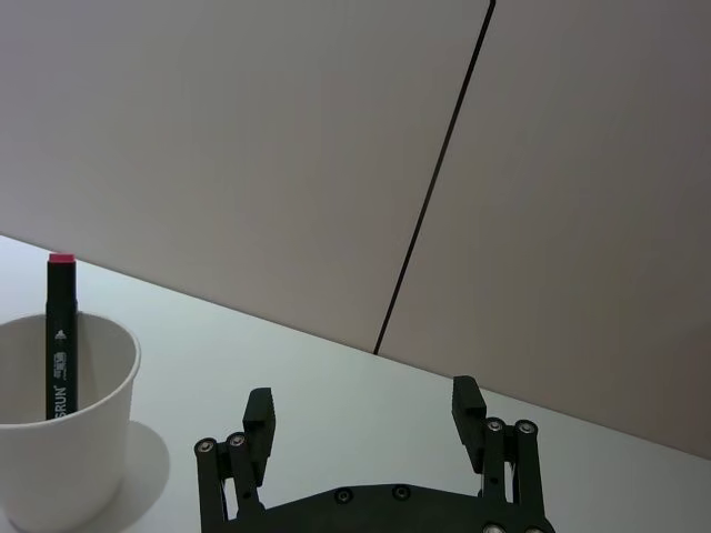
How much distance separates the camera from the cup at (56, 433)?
~20.9 centimetres
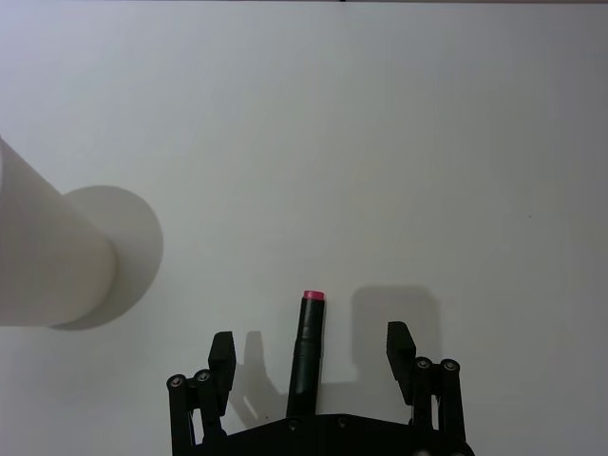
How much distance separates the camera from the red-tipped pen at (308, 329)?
~21.9 centimetres
